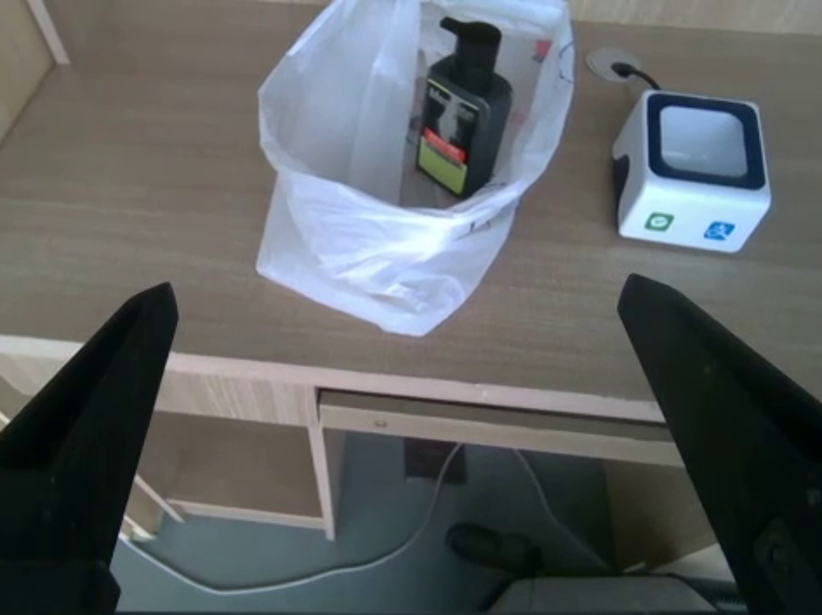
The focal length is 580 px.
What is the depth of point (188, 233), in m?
0.46
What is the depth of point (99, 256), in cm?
44.7
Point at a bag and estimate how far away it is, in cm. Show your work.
Location: (379, 245)
Opposite edges: (272, 165), (544, 168)
Span in the image = sqrt((544 - 272)^2 + (168 - 165)^2) = 272 px
Physical span: about 17.8 cm
Distance from the camera = focal length * physical span / span in the image = 580 * 17.8 / 272 = 38.0 cm
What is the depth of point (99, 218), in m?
0.47
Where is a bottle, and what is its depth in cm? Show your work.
Location: (468, 101)
Opposite edges: (425, 102), (507, 115)
Span in the image = sqrt((507 - 425)^2 + (115 - 102)^2) = 83 px
Physical span: about 6.1 cm
Distance from the camera = focal length * physical span / span in the image = 580 * 6.1 / 83 = 42.6 cm
